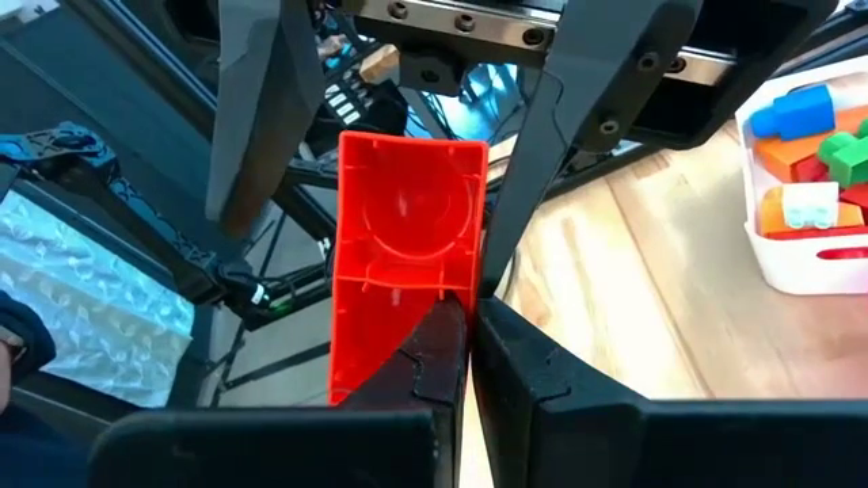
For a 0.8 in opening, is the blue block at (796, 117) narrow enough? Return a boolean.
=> false
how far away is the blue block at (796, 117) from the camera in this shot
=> 15.7 in
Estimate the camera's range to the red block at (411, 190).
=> 3.9 in
